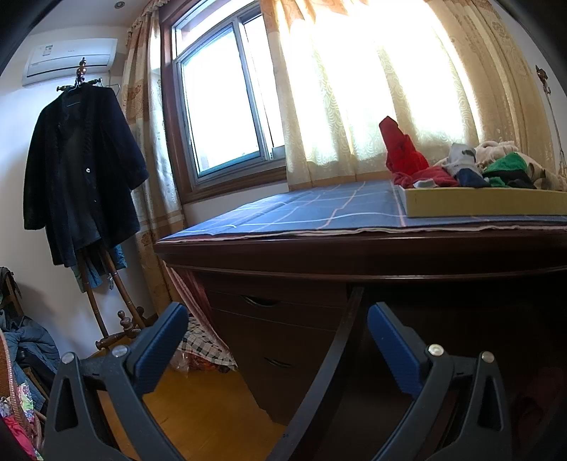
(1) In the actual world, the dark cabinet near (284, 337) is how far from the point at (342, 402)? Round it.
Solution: Roughly 20 cm
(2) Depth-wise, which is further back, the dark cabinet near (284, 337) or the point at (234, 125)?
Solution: The point at (234, 125)
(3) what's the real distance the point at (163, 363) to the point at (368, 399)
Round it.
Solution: Roughly 20 cm
